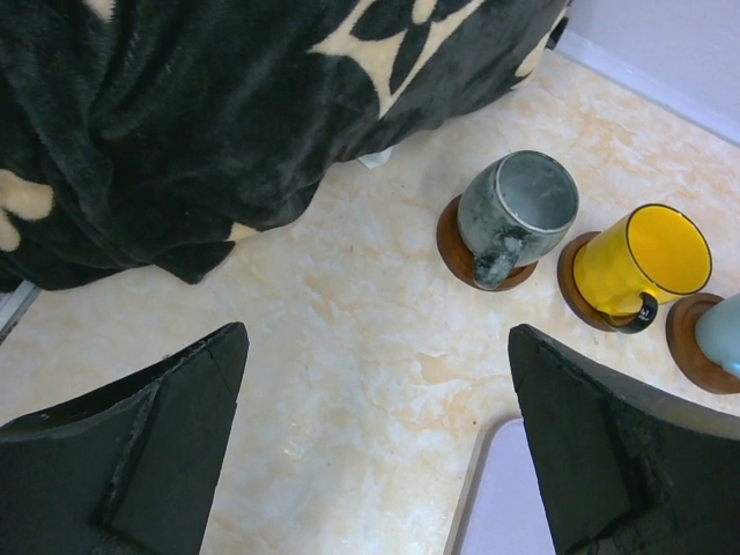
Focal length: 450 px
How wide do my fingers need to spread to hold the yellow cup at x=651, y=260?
8.0 centimeters, roughly.
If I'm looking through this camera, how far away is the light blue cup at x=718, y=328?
Its depth is about 44.4 centimeters.
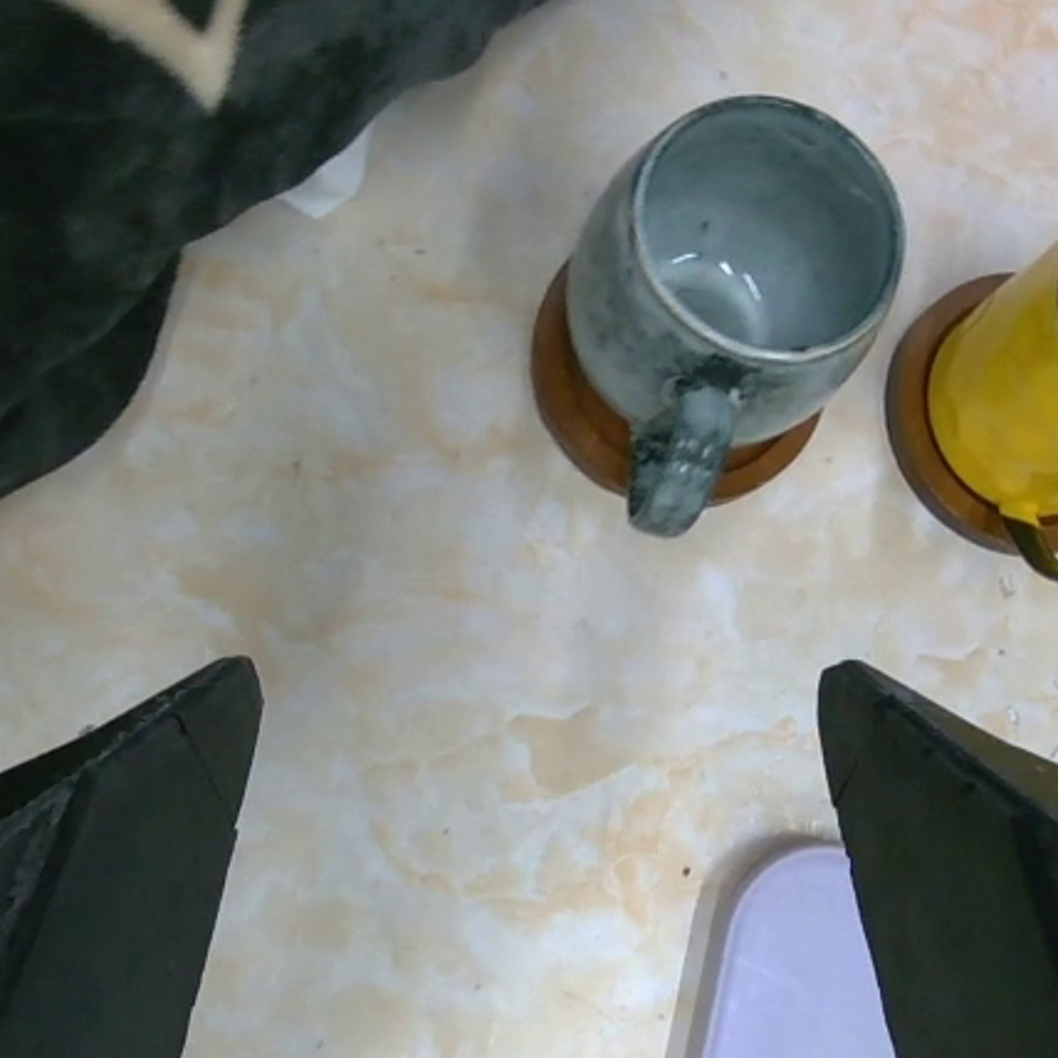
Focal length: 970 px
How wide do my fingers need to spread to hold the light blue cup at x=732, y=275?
10.2 centimeters, roughly.
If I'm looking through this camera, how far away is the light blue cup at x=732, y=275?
Its depth is about 34.3 centimeters.
